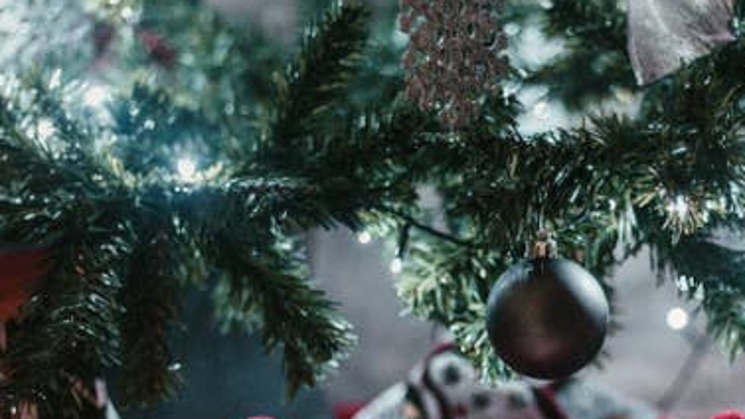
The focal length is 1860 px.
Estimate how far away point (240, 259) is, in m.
1.121
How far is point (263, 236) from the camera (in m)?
1.120
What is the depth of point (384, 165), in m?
1.150
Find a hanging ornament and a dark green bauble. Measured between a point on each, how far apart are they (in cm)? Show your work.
Hanging ornament: at (451, 30), depth ≈ 110.3 cm
Dark green bauble: at (546, 317), depth ≈ 110.0 cm
Offset in the image plane ≈ 17.9 cm
Depth offset = 110.3 − 110.0 = 0.3 cm
Total distance = √(offset in the image plane² + depth offset²) = √(17.9² + 0.3²) = 17.9 cm
